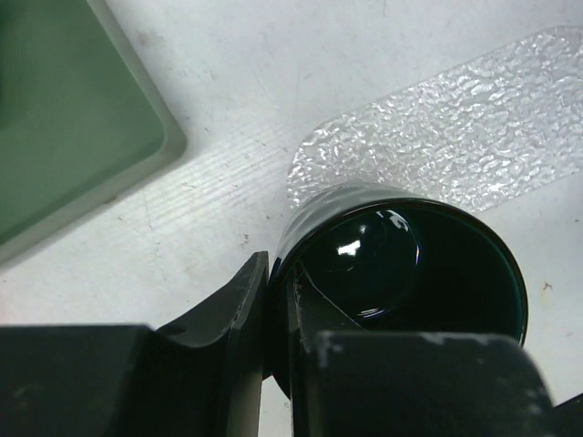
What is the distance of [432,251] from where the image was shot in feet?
0.57

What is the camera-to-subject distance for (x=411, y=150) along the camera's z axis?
0.950ft

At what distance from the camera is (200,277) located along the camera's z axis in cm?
29.6

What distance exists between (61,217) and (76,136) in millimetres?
73

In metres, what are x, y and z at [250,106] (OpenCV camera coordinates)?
(-0.031, -0.091, 0.282)

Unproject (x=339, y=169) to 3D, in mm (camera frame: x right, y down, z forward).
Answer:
(40, -43, 289)

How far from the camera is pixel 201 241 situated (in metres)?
0.29

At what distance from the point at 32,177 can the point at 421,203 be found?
0.982 feet

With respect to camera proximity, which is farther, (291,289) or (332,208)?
(332,208)

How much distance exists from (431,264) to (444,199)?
139 mm

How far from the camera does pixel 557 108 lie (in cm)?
28.9

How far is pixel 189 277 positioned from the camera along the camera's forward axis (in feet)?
0.97

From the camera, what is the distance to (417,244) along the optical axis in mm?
191

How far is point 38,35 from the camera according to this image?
27.0cm

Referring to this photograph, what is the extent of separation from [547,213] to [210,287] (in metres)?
0.29

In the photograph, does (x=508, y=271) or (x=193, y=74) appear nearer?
(x=508, y=271)

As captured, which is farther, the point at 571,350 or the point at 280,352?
the point at 571,350

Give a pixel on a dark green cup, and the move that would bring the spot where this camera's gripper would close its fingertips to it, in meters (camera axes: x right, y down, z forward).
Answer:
(401, 263), offset (0.065, 0.005, 0.045)
